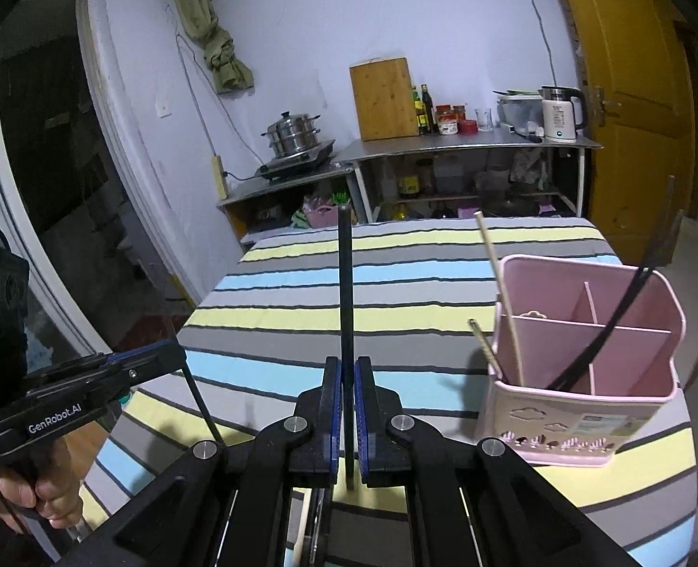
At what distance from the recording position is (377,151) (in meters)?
1.158

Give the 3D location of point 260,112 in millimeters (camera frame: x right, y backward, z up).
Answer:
(-532, -1496, 1049)

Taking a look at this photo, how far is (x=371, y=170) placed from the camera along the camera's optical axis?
137.0 centimetres

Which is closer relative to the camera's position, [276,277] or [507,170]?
[276,277]

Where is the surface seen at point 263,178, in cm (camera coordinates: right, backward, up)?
(-45.2, -143.4, 55.8)

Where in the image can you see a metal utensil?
[484, 345]

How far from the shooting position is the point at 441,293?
38.3 centimetres

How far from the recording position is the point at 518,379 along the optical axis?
18.9 centimetres

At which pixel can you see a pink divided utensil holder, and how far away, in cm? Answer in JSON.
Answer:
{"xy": [548, 352], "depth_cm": 16.6}

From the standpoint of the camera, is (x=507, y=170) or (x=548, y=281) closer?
(x=548, y=281)

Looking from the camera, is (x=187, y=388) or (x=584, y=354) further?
(x=187, y=388)

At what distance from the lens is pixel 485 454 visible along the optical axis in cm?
6.2

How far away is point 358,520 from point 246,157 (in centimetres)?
179.4

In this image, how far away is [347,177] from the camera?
1190mm

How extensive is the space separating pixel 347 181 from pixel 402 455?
1.228m

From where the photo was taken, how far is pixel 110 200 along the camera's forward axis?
2203 mm

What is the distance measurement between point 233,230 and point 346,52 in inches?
45.93

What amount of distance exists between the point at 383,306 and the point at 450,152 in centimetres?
126.0

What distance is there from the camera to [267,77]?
1.351 meters

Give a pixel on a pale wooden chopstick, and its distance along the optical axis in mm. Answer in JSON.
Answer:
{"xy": [500, 283], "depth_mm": 153}
